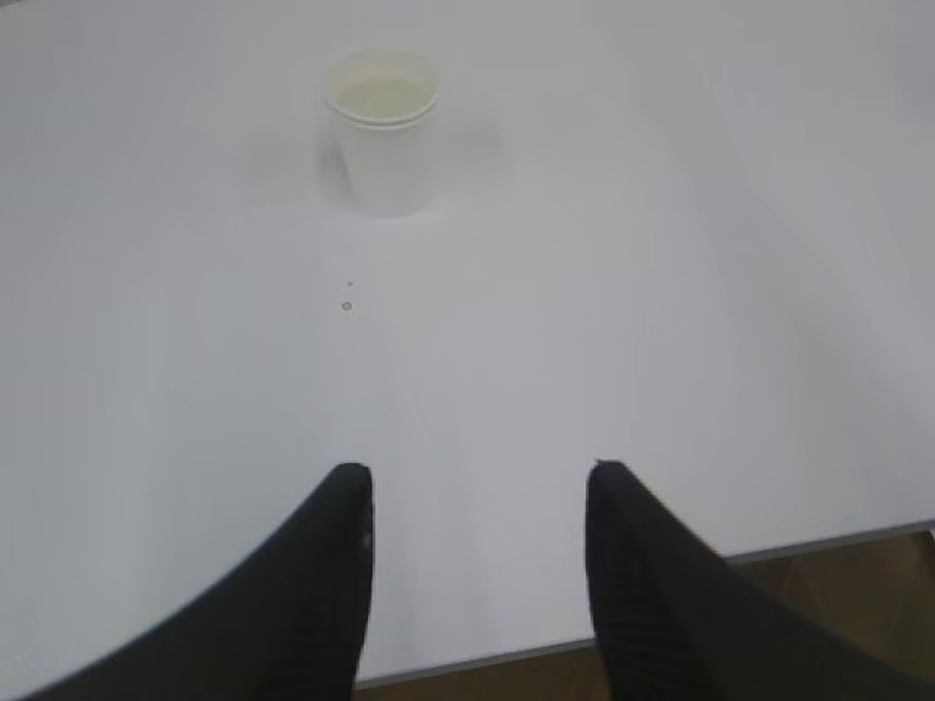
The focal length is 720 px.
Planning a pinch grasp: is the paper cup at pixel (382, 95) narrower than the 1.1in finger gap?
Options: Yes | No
No
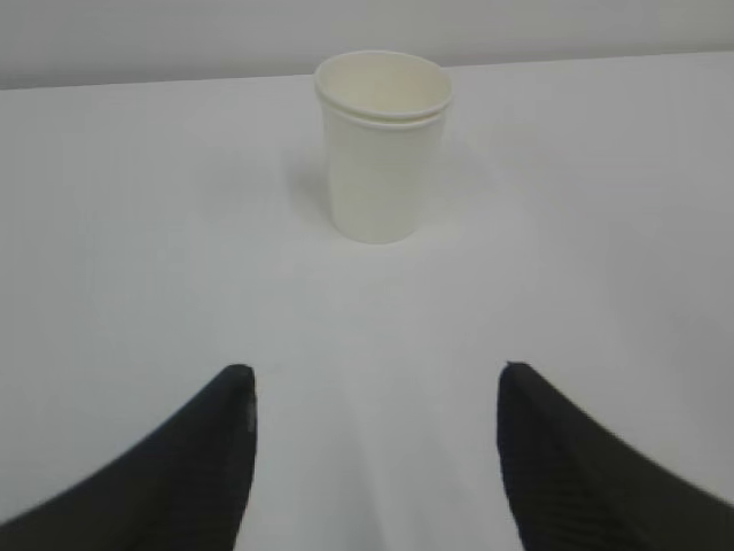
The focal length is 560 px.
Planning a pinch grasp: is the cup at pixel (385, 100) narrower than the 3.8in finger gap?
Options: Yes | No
Yes
